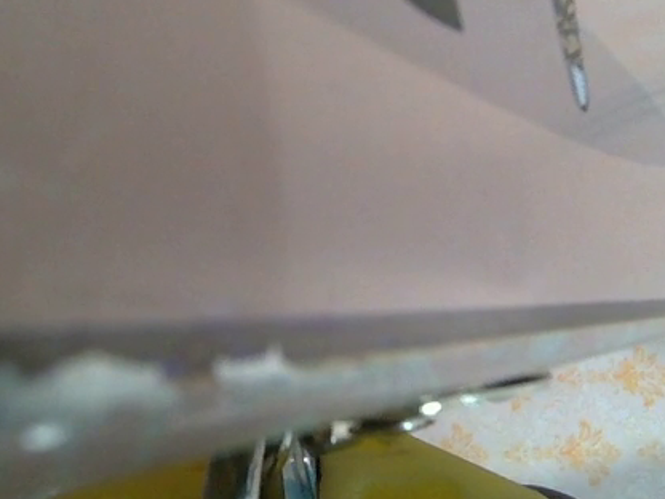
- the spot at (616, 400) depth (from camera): 65 centimetres
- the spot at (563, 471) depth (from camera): 65 centimetres
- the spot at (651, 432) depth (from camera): 64 centimetres
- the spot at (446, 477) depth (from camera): 7 centimetres
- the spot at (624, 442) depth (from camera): 64 centimetres
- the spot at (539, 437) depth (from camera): 66 centimetres
